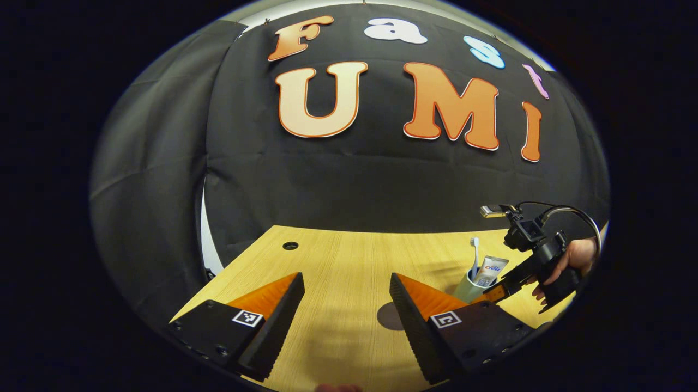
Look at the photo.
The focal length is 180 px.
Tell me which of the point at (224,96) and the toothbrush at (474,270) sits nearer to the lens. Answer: the toothbrush at (474,270)
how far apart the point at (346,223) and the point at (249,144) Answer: 51.1 cm
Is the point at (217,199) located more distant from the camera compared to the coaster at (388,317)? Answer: yes
